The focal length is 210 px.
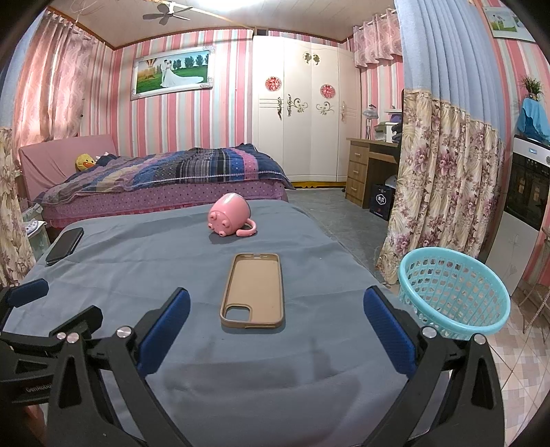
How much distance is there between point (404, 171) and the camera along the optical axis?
0.770 meters

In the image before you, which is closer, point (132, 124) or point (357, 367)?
point (357, 367)

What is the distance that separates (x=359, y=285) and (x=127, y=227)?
503mm

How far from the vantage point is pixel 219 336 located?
8.10 inches

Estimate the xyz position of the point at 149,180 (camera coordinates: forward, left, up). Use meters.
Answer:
(1.162, 0.809, 0.292)

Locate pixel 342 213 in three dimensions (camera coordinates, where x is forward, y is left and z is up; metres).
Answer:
(2.028, -0.661, 0.122)

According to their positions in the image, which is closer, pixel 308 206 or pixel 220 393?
pixel 220 393

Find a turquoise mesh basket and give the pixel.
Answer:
(454,296)

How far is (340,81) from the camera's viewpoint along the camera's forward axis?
237.2 cm

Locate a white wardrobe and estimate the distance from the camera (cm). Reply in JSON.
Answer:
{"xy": [303, 127], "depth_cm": 255.4}

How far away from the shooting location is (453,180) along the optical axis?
724 mm

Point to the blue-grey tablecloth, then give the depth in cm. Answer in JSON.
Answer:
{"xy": [164, 261], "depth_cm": 33.3}

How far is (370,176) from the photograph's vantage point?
201.8cm

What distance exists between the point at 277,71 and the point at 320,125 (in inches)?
36.92

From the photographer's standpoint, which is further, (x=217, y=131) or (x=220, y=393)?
(x=217, y=131)

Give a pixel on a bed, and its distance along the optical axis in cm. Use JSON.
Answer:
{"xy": [164, 186], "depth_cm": 118.0}

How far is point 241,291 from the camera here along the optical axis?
0.909 ft

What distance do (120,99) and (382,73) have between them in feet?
12.739

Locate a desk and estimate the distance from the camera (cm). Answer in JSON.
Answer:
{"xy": [368, 165], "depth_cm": 197.1}

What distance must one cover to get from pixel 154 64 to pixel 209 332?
3699 mm

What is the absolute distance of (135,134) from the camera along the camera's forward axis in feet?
8.355

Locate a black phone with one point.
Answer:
(65, 246)

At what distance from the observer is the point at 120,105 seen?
2.260 meters
